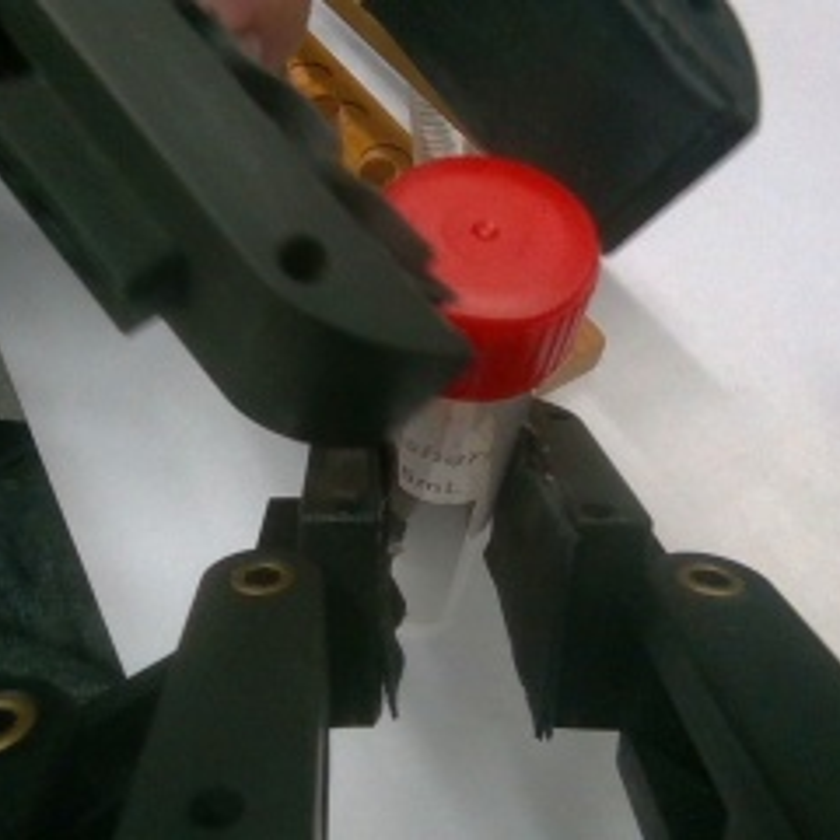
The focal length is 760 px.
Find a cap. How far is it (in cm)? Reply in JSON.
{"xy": [505, 225], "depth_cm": 5.3}
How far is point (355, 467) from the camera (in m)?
0.083
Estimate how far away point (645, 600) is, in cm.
7.1
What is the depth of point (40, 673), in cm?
24.8
